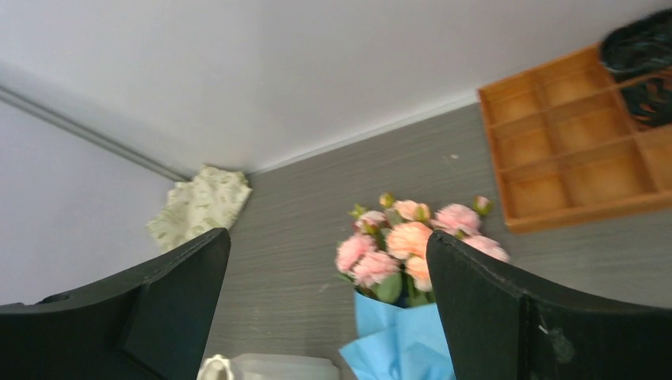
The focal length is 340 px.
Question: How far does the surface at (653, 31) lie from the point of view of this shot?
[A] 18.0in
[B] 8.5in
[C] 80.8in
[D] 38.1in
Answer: [A]

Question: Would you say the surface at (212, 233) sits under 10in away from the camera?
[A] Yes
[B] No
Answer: [A]

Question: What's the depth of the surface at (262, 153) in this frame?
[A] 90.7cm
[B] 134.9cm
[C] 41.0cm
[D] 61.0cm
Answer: [A]

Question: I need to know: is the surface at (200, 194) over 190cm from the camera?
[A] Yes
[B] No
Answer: [B]

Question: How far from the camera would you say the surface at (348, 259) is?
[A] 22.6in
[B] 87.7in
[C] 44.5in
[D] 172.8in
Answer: [A]

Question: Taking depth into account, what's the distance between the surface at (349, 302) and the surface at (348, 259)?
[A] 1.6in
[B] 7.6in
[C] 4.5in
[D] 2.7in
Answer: [C]

